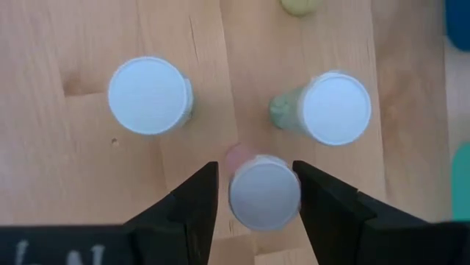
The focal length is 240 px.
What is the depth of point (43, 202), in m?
0.136
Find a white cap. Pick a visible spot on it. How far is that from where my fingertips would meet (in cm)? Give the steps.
Where the fingertips would meet: pixel (257, 173), depth: about 10.9 cm
White cap: pixel (150, 91), depth: about 7.8 cm
Forward = object depth - fingertip depth = 7.8 - 10.9 = -3.1 cm
Right of the fingertips: about -3.8 cm
Down from the fingertips: about -3.2 cm
Straight-line distance = sqrt(forward^2 + right^2 + down^2) = sqrt((-3.1)^2 + (-3.8)^2 + (-3.2)^2) = 5.9 cm
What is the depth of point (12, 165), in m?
0.133
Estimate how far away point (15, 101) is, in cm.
13.0
